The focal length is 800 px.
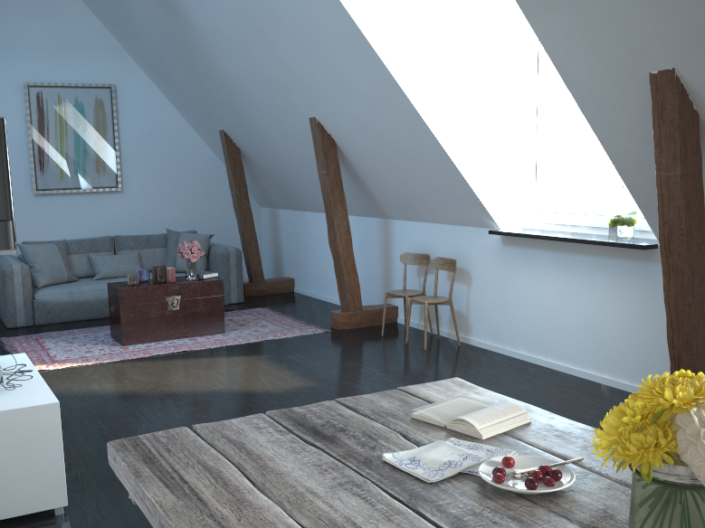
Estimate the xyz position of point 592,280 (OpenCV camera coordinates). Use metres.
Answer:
(1.57, 0.11, 5.33)

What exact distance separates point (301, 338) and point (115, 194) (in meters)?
3.54

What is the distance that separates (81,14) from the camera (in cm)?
877

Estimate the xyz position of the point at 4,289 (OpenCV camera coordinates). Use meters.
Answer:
(-3.29, 0.24, 7.46)

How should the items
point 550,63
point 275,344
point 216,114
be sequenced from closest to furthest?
point 275,344 → point 216,114 → point 550,63

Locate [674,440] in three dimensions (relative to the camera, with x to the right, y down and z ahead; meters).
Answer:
(0.47, 0.26, 1.18)

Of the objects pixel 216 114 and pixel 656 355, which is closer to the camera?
pixel 656 355

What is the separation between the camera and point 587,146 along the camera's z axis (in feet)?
63.6

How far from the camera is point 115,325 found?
683cm

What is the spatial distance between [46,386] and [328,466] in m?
2.20

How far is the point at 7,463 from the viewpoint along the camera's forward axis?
10.7 feet

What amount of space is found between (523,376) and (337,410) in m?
3.48

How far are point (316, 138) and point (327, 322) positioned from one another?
1.73 metres

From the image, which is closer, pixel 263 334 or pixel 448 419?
pixel 448 419

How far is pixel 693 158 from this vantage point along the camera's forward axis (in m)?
3.87

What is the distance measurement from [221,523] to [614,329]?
13.5 feet

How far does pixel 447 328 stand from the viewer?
678 centimetres

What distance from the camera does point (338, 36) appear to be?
18.3ft

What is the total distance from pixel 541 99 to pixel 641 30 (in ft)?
21.9

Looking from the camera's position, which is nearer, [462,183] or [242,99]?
[462,183]

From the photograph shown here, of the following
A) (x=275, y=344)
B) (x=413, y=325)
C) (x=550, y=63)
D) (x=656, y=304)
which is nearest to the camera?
(x=656, y=304)

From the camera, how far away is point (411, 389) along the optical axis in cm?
248

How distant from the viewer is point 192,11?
696 cm
